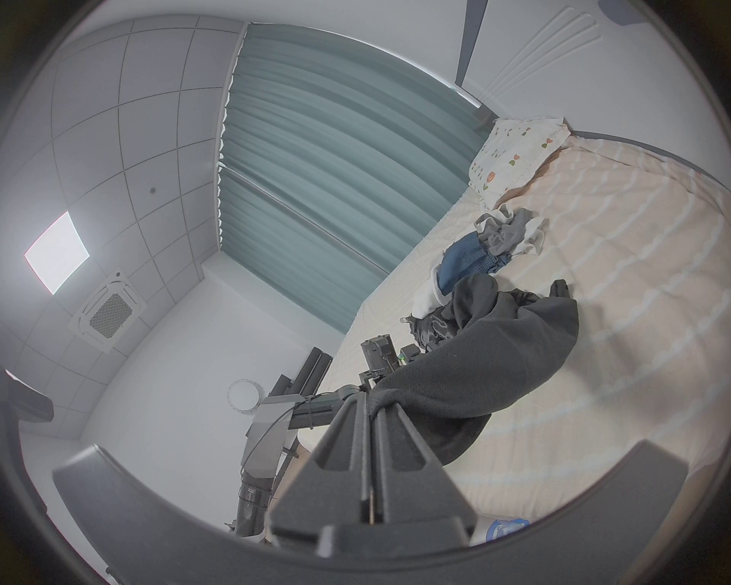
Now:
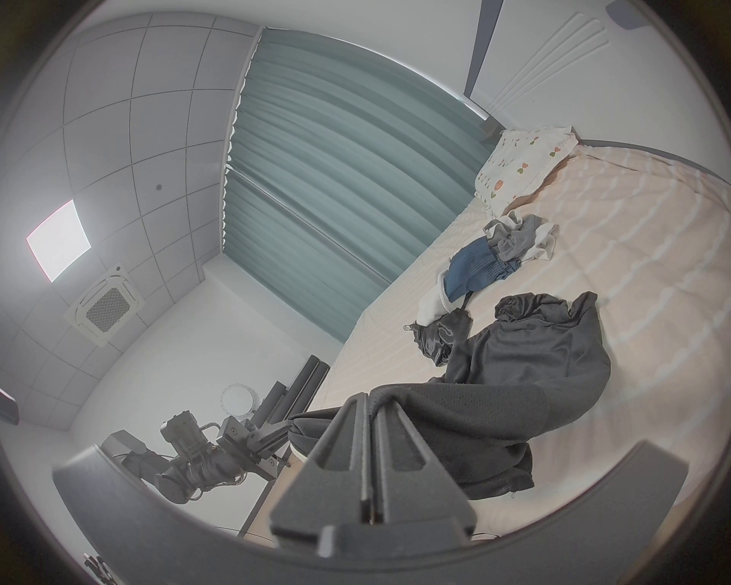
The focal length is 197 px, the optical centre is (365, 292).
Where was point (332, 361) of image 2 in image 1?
[334, 352]
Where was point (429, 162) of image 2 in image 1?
[423, 152]
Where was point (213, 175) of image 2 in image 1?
[206, 174]
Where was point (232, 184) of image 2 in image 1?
[225, 182]
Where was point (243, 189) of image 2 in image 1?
[237, 186]
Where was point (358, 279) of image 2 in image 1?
[357, 270]
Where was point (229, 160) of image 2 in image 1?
[221, 158]
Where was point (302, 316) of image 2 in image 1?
[303, 309]
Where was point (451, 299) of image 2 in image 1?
[444, 293]
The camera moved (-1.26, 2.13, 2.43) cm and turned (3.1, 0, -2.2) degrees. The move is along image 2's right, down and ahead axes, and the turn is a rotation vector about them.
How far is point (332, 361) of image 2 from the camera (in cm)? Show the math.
Same point in image 1: (334, 352)
Lens distortion: small
With the camera's turn undone = (334, 352) rotated by (-3.1, 0, 2.2) degrees = (331, 363)
Parallax in y = 363 − 361 = 2 px, too small to triangulate
Estimated depth ≈ 306.6 cm
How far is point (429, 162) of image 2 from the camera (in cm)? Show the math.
Same point in image 1: (423, 152)
Lens distortion: too large to triangulate
Estimated depth ≈ 132.3 cm
